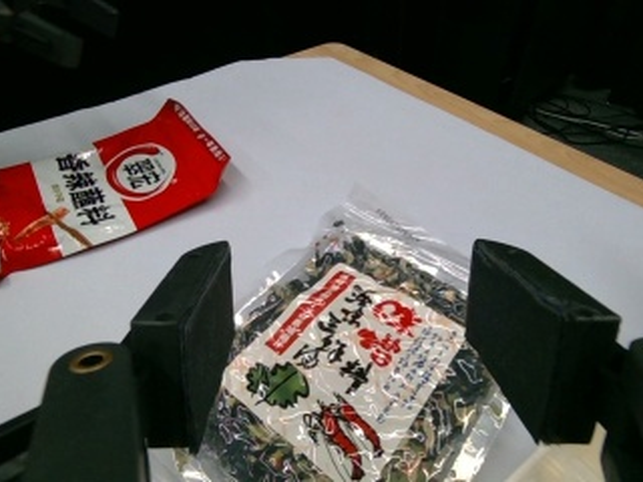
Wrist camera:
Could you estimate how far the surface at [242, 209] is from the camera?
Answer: 0.376 m.
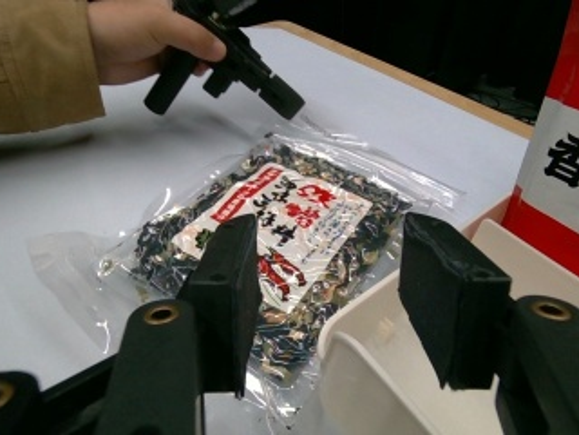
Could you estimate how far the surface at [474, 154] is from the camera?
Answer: 0.387 m.
